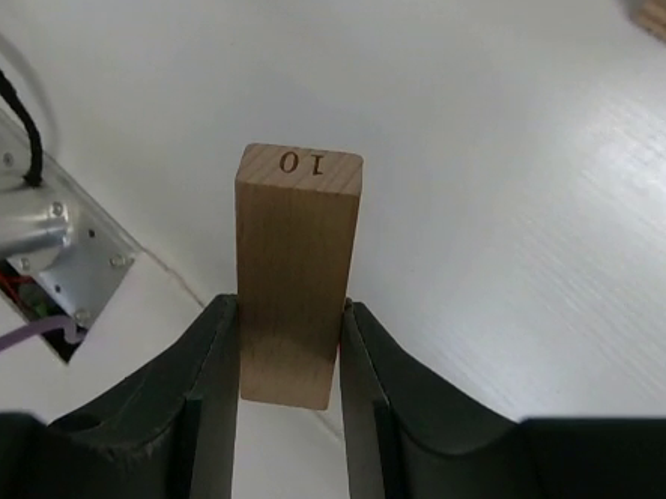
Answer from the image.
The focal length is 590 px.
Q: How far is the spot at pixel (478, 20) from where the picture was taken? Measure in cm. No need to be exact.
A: The spot at pixel (478, 20) sits about 33 centimetres away.
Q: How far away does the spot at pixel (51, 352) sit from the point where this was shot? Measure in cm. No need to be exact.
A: 48 centimetres, roughly.
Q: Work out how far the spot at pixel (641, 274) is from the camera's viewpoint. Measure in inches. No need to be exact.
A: Its depth is about 13 inches.
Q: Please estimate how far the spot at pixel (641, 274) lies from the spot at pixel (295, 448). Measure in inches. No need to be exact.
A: It comes to 10 inches.
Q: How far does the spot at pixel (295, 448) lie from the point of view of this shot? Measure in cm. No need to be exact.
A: Somewhere near 42 centimetres.
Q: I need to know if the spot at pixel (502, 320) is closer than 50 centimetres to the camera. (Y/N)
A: Y
